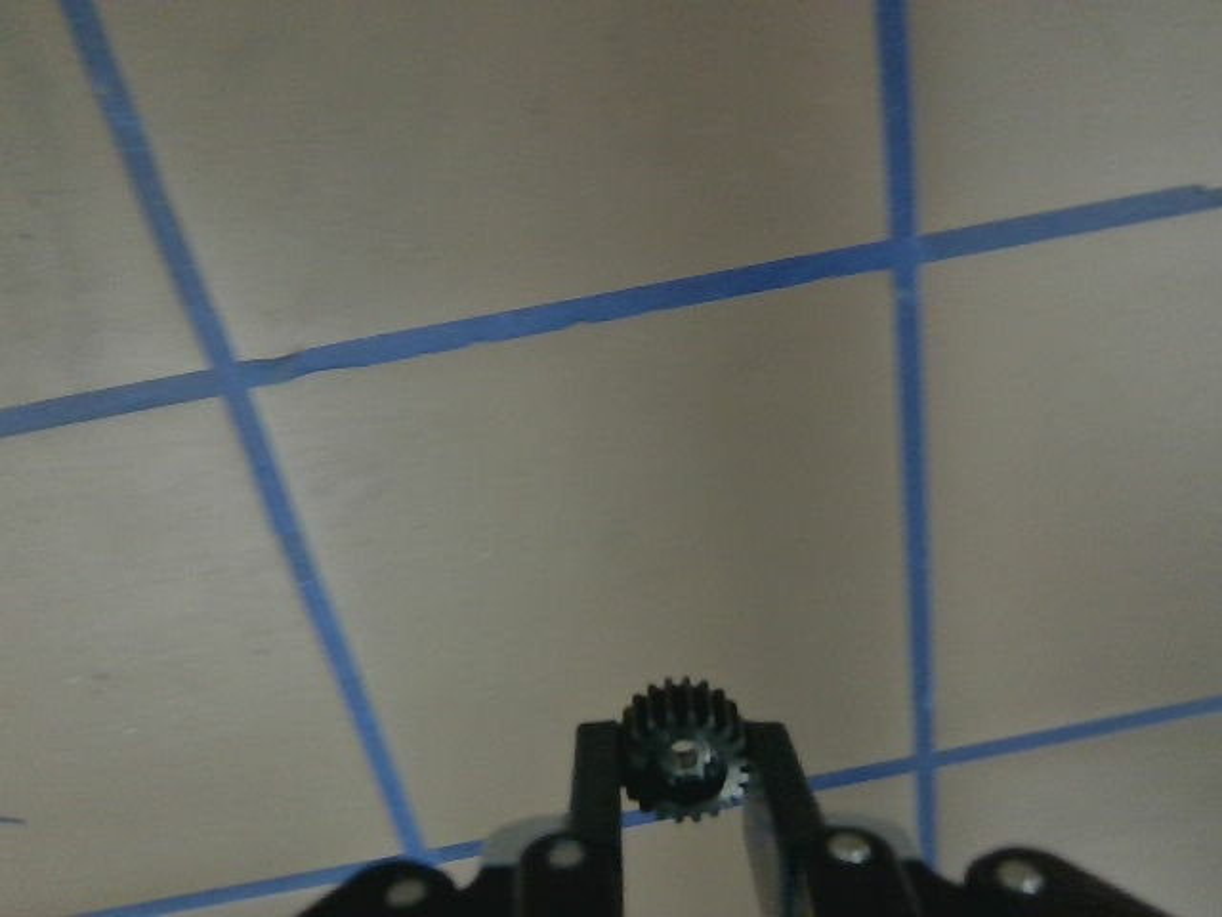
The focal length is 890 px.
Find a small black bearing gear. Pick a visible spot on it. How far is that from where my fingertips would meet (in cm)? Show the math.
Where the fingertips would meet: pixel (680, 778), depth ≈ 16.0 cm
Small black bearing gear: pixel (707, 763), depth ≈ 14.1 cm
Ahead = object depth - fingertip depth = 14.1 - 16.0 = -1.9 cm
Right of the fingertips ≈ 0.3 cm
Down from the fingertips ≈ -0.9 cm
Straight-line distance = sqrt(ahead^2 + right^2 + down^2) = sqrt((-1.9)^2 + 0.3^2 + (-0.9)^2) = 2.1 cm
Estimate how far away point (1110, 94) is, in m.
0.29
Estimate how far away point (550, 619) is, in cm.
36.1
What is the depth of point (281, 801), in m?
0.39
